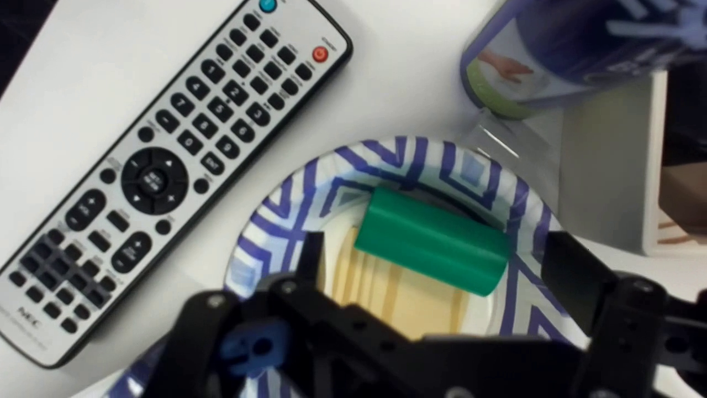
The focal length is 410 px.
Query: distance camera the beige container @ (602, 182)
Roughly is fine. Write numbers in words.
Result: Seventeen centimetres.
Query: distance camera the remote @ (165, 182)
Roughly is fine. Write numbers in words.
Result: Eighteen centimetres.
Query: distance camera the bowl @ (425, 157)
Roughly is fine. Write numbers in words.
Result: Sixteen centimetres.
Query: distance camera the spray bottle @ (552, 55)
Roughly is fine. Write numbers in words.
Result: Eleven centimetres.
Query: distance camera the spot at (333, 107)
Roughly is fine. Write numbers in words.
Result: Twenty centimetres.
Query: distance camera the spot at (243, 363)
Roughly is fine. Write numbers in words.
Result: Eleven centimetres.
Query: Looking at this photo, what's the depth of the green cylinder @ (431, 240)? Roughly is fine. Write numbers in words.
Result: Seventeen centimetres.
